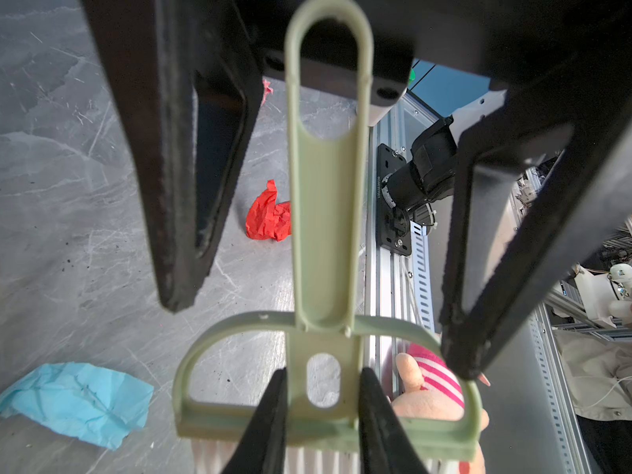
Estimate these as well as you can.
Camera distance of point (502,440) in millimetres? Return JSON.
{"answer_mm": 411}
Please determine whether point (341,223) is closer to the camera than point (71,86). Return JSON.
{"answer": true}
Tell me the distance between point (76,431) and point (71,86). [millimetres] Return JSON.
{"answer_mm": 274}
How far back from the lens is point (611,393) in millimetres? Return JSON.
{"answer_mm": 619}
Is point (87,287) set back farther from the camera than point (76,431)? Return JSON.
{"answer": true}
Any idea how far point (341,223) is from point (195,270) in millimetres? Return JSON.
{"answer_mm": 41}
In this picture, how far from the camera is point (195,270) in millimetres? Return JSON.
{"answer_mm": 73}
